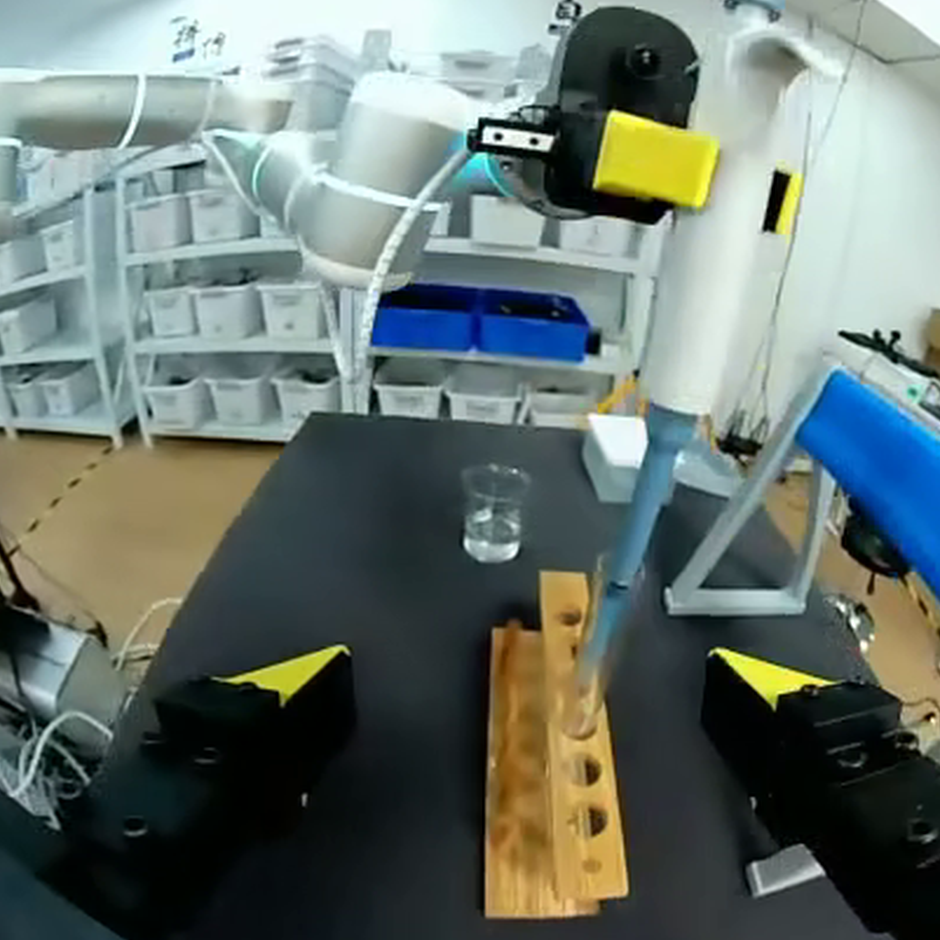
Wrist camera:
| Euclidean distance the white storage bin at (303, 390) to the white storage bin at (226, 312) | 0.491 meters |
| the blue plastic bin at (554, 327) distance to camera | 1.780 meters |
